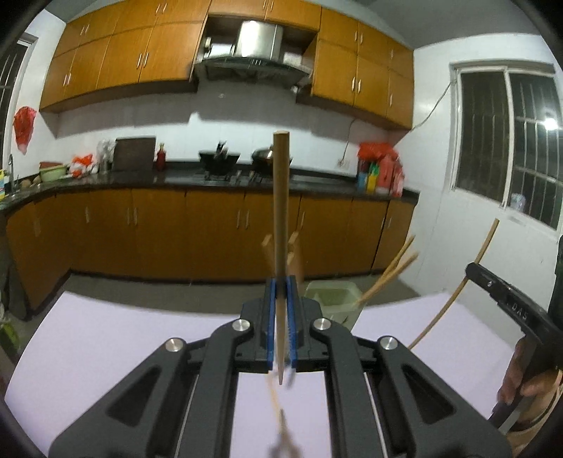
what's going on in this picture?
a black robot gripper is over a white table with some wooden sticks and a pale green container, and there's a kitchen with brown cabinets in the background.

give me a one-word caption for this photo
kitchen

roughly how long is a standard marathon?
about 42 km, or 26 miles

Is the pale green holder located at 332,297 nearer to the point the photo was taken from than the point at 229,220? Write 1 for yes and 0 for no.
1

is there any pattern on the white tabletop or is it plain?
it looks plain, with just some soft reflections on it.

